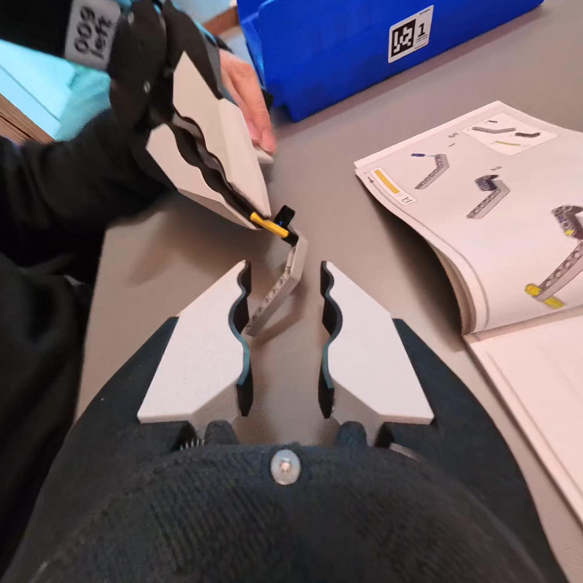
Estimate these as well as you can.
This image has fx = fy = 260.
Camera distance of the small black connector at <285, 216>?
approximately 6 inches
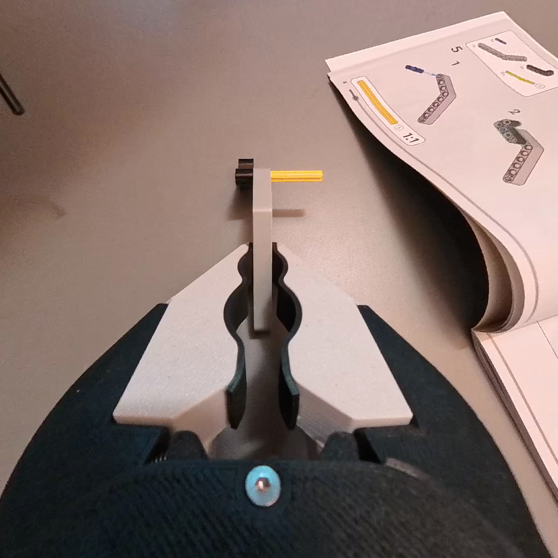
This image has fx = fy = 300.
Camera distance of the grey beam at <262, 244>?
approximately 5 inches
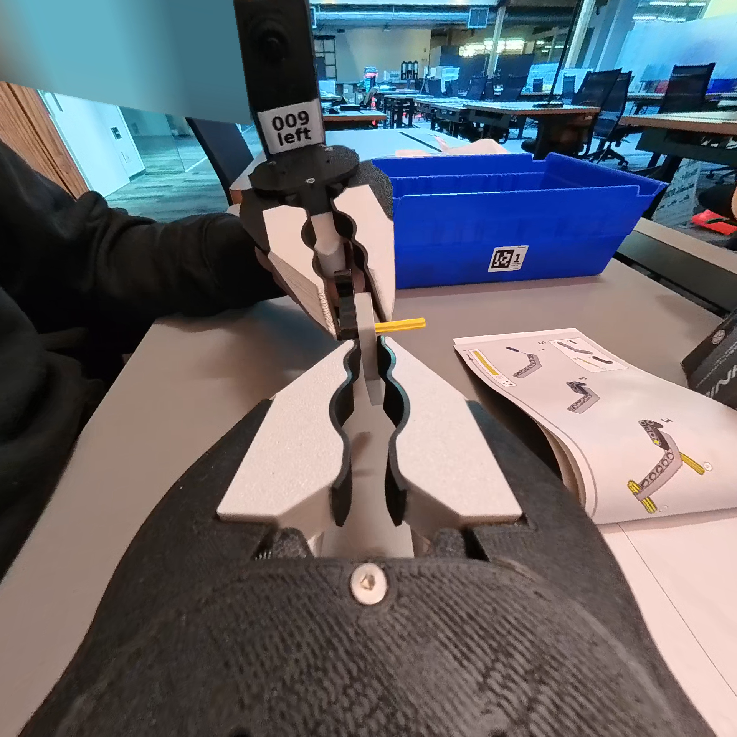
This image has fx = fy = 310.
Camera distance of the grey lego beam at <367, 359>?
approximately 6 inches
